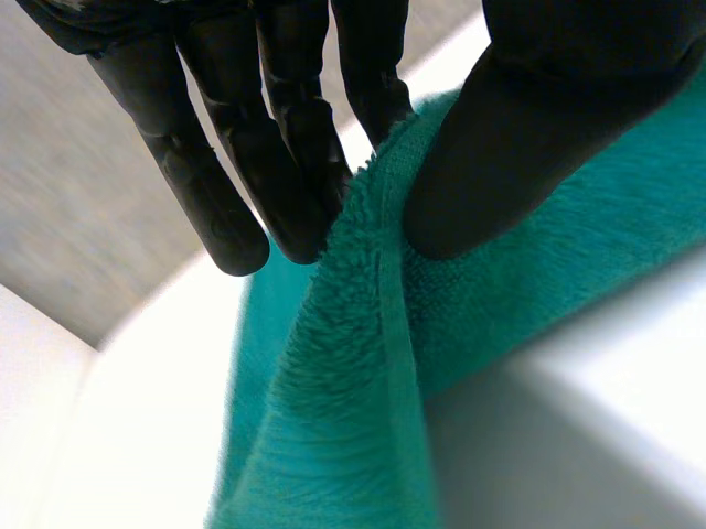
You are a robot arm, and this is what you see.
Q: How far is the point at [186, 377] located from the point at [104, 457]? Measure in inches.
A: Somewhere around 3.5 in.
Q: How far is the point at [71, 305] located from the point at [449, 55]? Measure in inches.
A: Somewhere around 25.0 in.
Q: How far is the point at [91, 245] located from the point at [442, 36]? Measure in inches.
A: Somewhere around 23.7 in.
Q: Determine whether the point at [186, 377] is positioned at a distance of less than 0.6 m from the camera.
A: yes
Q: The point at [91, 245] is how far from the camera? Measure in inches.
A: Its depth is about 22.9 in.
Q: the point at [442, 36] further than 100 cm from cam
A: no
